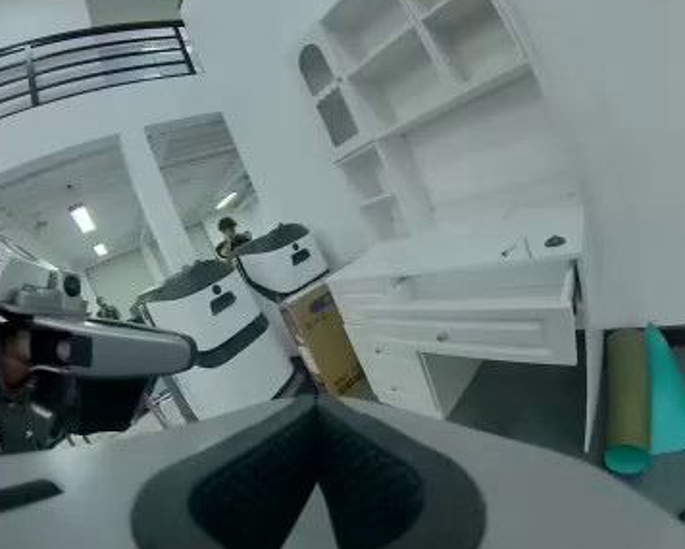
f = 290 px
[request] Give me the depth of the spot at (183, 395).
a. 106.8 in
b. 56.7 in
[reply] b
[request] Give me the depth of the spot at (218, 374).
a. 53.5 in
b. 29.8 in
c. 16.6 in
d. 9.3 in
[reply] a
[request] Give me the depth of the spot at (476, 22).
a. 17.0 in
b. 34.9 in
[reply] b
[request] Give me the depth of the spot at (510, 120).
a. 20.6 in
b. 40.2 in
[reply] b
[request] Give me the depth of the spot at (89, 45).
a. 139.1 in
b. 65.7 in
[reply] b
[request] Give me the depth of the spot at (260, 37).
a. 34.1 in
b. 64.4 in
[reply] b
